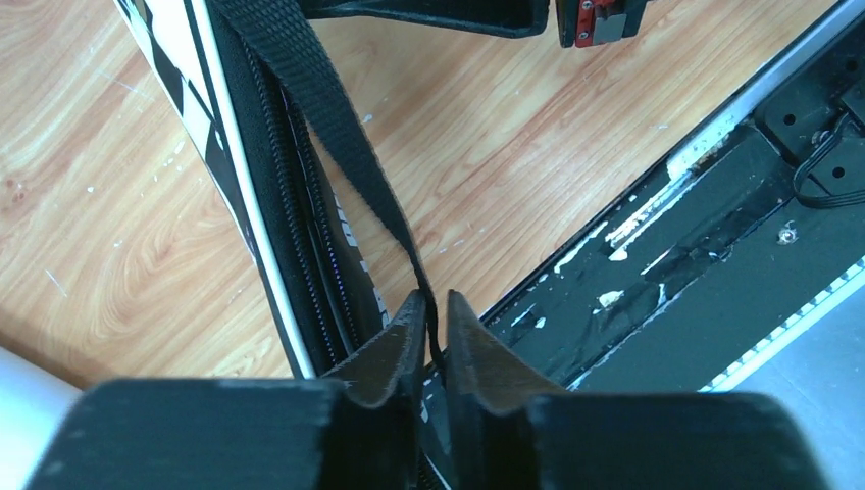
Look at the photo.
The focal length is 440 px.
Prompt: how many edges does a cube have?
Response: 12 edges

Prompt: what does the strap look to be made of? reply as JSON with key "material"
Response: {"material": "woven fabric webbing"}

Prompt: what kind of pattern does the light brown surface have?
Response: wood grain

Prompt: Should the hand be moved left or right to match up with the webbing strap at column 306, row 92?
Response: Left

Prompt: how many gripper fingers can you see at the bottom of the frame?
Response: There are two gripper fingers.

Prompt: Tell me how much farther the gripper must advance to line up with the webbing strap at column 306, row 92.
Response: 19 mm

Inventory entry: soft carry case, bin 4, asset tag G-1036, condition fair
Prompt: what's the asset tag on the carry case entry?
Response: G-1036

